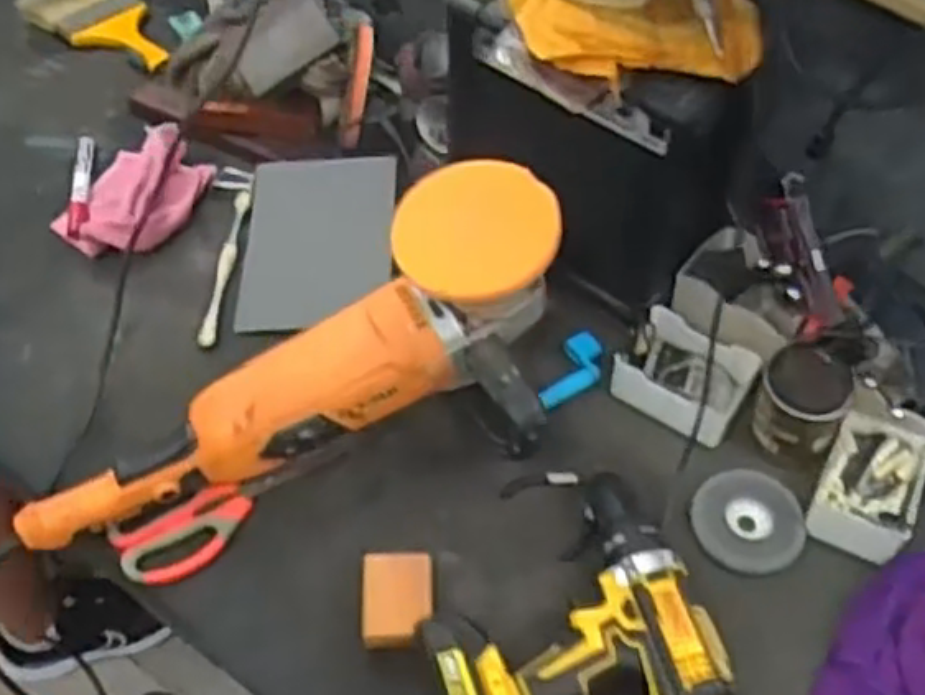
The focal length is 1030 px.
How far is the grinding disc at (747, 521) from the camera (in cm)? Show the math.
Edge pixels: (689, 521), (805, 521)
Actual size ≈ 9.5 cm
Size in pixels = 805 - 689 = 116 px
Distance from the camera = focal length * actual size / size in pixels = 1030 * 9.5 / 116 = 84.4 cm
